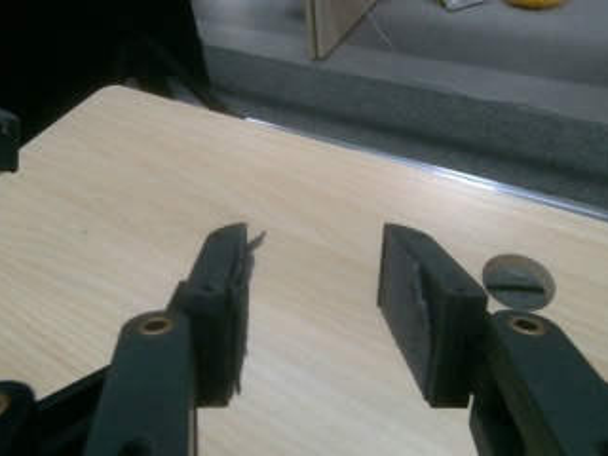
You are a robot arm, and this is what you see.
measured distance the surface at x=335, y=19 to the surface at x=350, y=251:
152.5cm.
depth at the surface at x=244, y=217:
38.0cm.
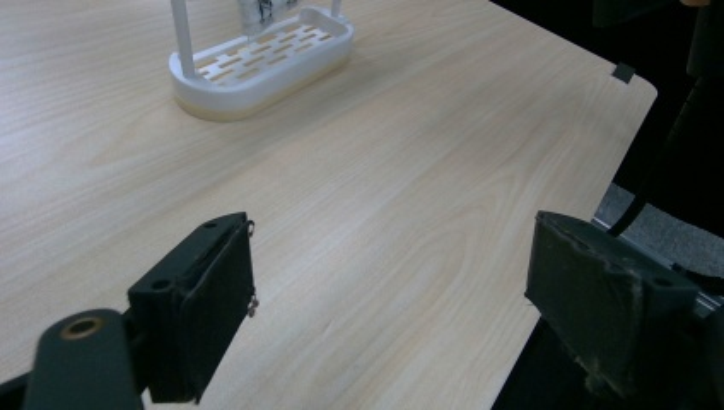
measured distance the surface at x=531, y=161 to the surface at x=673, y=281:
25.1cm.
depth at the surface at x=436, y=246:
22.1cm.
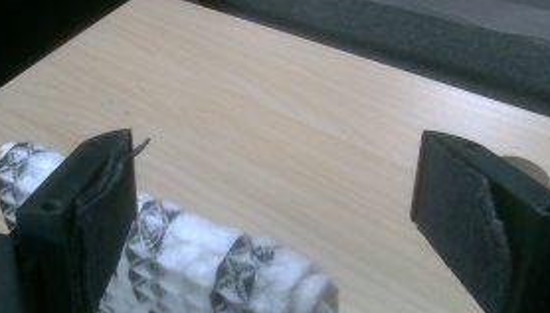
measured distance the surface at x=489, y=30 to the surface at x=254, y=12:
83.3cm.
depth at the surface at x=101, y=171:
7.8cm.
